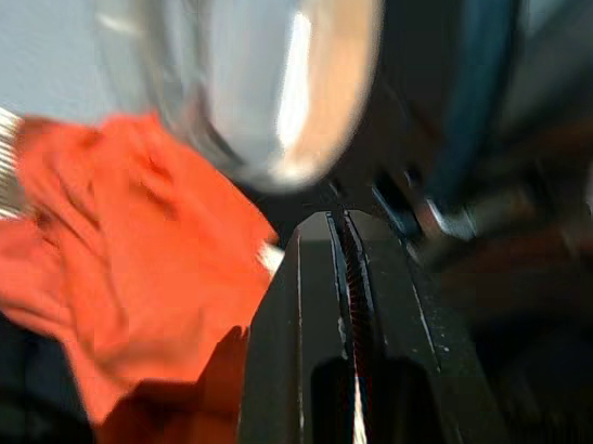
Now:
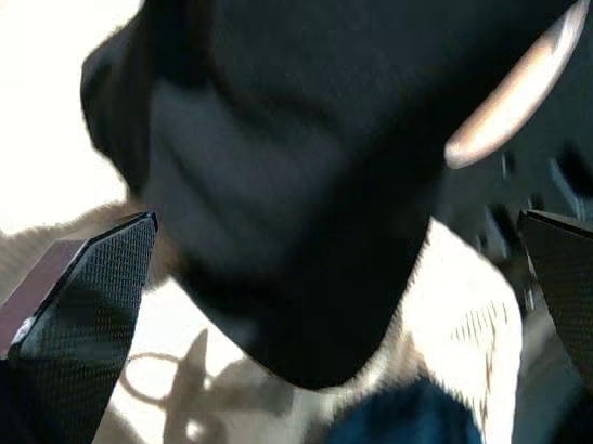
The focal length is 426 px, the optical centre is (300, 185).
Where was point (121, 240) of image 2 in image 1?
on the gripper
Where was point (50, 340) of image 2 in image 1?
on the gripper
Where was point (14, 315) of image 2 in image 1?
on the gripper
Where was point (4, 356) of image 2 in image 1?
on the gripper
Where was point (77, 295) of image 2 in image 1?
on the gripper
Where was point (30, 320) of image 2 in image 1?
on the gripper
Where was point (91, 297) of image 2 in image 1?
on the gripper
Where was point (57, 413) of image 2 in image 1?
on the gripper
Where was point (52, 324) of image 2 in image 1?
on the gripper
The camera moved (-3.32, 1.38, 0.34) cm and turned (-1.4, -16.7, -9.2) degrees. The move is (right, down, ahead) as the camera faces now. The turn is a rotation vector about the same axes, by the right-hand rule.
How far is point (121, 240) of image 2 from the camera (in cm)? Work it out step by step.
Match in image 1: it moves with the camera, so can't triangulate
Estimated depth ≈ 9.1 cm
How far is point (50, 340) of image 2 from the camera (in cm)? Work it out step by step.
Match in image 1: it moves with the camera, so can't triangulate
Estimated depth ≈ 6.6 cm
